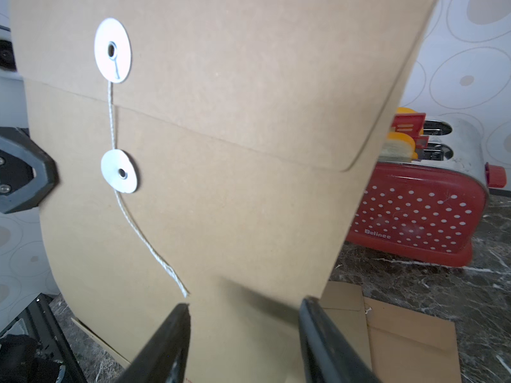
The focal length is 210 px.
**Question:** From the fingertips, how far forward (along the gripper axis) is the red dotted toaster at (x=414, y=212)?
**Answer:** 23.1 centimeters

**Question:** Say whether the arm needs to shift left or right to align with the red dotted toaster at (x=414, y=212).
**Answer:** right

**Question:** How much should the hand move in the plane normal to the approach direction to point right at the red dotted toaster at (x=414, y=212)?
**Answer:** 26.6 centimeters to the right, then 9.3 centimeters down

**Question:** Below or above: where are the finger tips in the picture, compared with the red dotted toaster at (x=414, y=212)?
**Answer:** below

